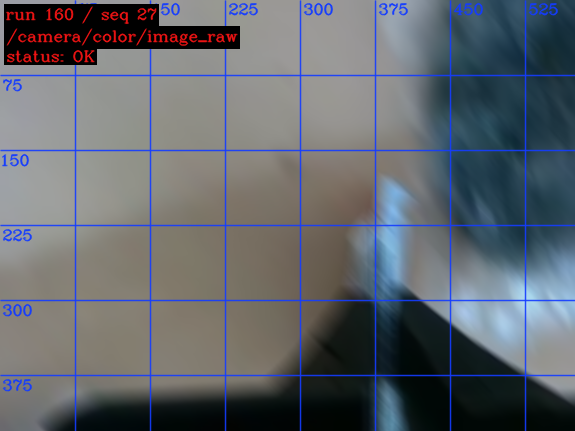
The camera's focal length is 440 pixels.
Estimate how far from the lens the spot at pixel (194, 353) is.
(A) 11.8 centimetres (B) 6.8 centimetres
A

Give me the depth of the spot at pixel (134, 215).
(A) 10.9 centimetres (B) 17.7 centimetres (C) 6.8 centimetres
A

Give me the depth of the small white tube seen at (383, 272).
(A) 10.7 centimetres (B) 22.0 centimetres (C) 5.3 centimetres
A

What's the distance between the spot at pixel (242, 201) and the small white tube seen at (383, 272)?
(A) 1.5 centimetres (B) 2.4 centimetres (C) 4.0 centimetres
C

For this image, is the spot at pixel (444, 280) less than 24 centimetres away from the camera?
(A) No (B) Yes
B

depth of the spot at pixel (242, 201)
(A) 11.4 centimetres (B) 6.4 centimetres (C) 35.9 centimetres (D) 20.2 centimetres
A

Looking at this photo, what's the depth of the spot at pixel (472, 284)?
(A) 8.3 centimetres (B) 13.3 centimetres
B

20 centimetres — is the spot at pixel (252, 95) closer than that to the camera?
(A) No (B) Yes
B

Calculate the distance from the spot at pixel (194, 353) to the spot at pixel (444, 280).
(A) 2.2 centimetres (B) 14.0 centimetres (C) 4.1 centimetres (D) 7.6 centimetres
D

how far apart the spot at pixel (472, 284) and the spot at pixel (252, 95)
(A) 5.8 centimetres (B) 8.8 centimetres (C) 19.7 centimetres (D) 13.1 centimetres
B

